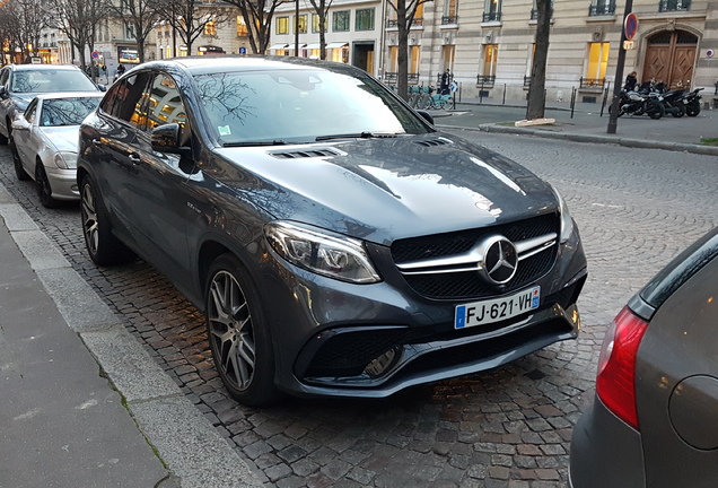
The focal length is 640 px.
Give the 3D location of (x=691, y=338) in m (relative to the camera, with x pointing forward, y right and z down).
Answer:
(1.51, 0.79, 0.22)

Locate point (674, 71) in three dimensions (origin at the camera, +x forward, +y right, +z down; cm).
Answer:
(3284, 1620, -884)

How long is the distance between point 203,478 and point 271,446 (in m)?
0.36

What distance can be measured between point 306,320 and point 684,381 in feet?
5.30

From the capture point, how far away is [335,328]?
2.76 m

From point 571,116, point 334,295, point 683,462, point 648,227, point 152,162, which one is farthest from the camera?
point 571,116

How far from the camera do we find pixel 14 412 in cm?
329

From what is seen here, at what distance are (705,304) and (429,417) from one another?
192 cm

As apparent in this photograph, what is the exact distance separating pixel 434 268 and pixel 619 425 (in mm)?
1269

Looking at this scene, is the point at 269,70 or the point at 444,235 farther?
the point at 269,70

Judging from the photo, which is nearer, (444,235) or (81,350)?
(444,235)

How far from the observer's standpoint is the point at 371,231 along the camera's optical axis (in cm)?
280

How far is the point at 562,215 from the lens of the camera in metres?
3.47

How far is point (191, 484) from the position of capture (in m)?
2.73

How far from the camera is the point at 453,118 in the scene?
2481 centimetres

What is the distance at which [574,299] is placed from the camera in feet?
11.6

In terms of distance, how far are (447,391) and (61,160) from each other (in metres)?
6.26

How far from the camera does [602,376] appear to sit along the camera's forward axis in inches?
70.2

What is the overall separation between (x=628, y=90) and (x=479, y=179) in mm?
25316

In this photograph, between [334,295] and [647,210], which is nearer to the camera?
[334,295]

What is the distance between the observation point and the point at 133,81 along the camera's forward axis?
5.21m

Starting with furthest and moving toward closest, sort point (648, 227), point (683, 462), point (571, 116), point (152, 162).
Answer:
point (571, 116), point (648, 227), point (152, 162), point (683, 462)

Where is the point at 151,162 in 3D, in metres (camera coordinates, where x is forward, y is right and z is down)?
(4.22, -1.37, -0.54)
